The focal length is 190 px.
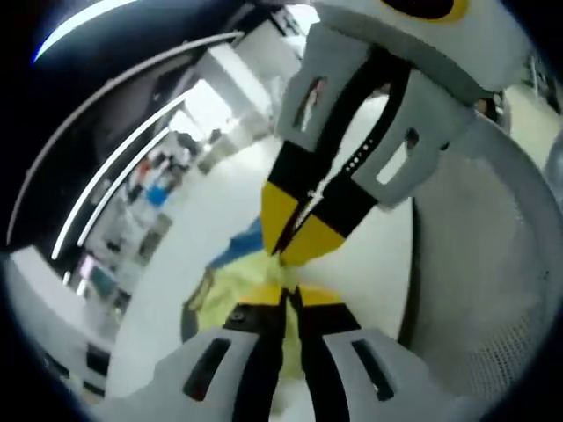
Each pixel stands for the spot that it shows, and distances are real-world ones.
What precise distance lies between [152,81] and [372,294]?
4531 millimetres

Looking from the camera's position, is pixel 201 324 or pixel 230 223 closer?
pixel 201 324

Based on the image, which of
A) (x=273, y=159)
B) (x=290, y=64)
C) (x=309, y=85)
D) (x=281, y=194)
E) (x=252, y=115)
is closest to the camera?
(x=309, y=85)

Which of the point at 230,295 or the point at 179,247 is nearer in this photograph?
the point at 230,295

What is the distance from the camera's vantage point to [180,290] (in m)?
0.453

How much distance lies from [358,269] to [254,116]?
3.886m

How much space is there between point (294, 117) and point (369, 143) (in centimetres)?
3.5

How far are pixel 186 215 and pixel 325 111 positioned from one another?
984 millimetres

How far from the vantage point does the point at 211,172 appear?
1163mm

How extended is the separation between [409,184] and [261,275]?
30.5 cm

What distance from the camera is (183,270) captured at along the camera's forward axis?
52.5 centimetres

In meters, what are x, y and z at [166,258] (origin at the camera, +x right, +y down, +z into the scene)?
(-0.551, 0.233, 0.693)

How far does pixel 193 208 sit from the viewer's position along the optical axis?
0.887m

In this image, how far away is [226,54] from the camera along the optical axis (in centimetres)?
323.3

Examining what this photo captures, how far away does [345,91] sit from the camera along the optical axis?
66 mm

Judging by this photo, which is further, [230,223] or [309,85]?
[230,223]

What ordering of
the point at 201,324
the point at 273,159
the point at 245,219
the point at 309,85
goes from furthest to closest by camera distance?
the point at 273,159
the point at 245,219
the point at 201,324
the point at 309,85

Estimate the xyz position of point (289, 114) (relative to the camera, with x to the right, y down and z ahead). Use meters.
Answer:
(0.001, -0.042, 0.078)

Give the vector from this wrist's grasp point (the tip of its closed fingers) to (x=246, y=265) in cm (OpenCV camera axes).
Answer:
(-8.1, 6.8, 23.0)

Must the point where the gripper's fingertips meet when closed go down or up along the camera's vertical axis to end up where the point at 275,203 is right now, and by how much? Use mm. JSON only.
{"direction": "up", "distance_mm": 52}

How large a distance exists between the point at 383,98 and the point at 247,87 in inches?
167.61

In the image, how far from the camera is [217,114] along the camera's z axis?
177.25 inches

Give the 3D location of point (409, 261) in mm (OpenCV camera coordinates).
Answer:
(154, 70, 196)

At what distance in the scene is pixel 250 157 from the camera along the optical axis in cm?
85.7

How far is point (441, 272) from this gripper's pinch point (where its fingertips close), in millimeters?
191

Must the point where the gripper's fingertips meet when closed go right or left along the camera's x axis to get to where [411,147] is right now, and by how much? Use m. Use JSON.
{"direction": "right", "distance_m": 0.054}

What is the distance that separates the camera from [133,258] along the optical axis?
65.65 inches
